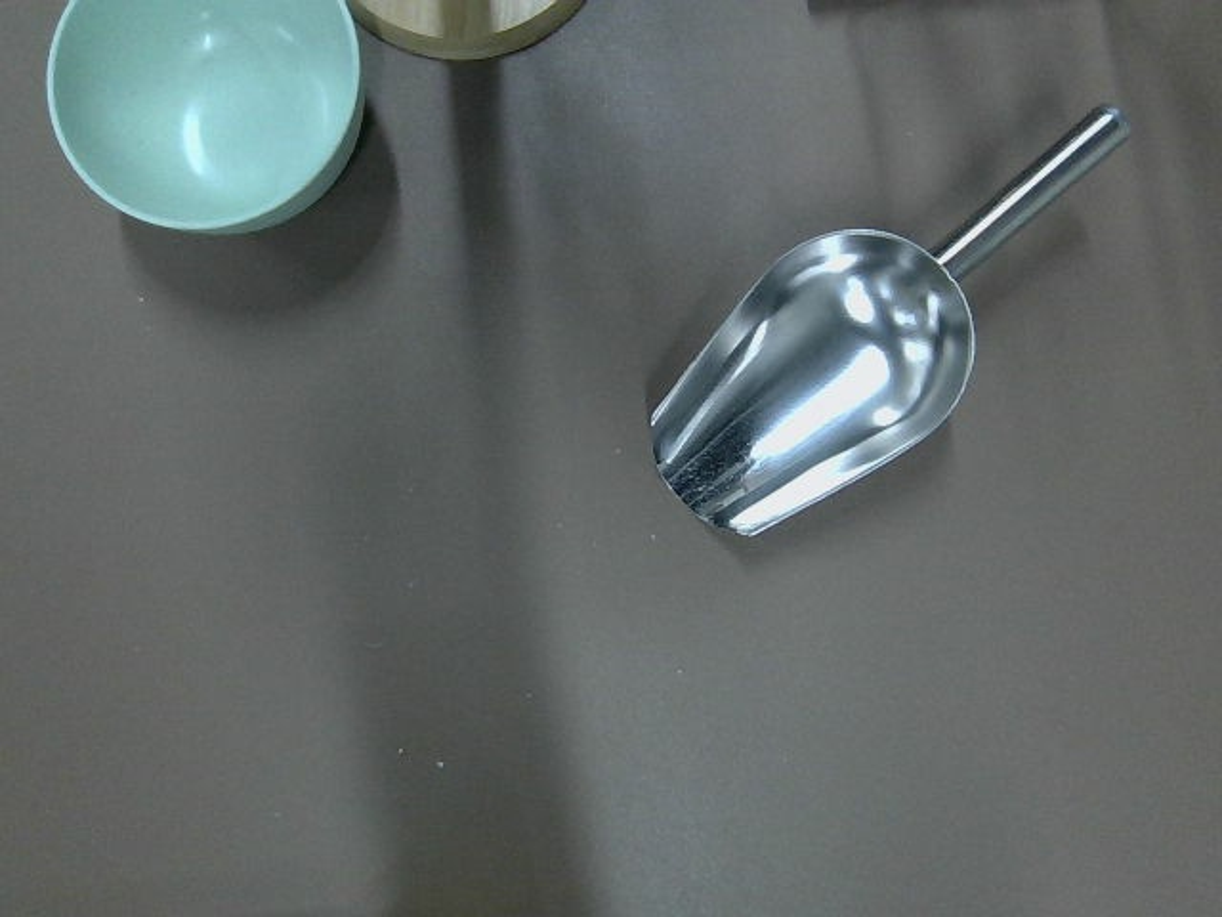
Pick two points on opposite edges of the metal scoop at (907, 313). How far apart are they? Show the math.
True span ~ 8.3 cm
Edges: (828, 234), (969, 374)
Span in the image = sqrt((969 - 828)**2 + (374 - 234)**2) = 199 px
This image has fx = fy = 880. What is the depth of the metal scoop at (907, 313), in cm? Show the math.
Depth = focal length * true span / span in the image = 880 * 8.3 / 199 = 36.7 cm
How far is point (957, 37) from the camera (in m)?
0.418
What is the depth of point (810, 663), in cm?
40.3
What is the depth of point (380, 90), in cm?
42.7
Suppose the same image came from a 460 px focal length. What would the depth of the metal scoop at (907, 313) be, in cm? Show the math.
Depth = focal length * true span / span in the image = 460 * 8.3 / 199 = 19.2 cm
